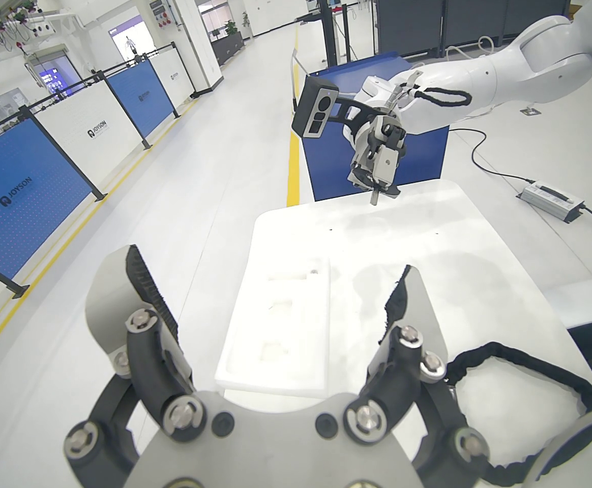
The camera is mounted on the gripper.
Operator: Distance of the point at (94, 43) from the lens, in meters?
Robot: Roughly 4.982 meters.
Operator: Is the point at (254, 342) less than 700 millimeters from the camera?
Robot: Yes
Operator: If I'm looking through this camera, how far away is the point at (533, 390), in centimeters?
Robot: The point at (533, 390) sits about 34.3 centimeters away.
